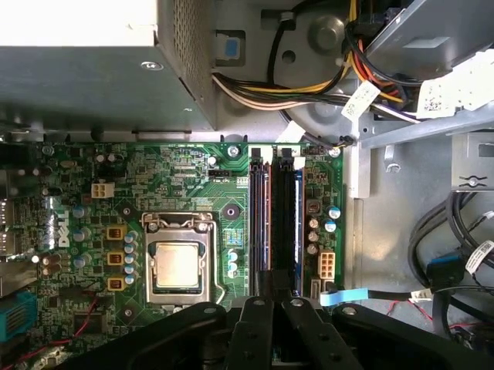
1. Can you estimate how long the CPU socket at [181, 238] is (cm)? Number only.
6.7
2. Does the square silver processor at [177, 258] measure less than 2 centimetres from side to side?
no
3. Checking: how far is the square silver processor at [177, 258] from my camera right now (cm)? Number only.
21.6
4. how wide the CPU socket at [181, 238] is (cm)? Number only.
4.7
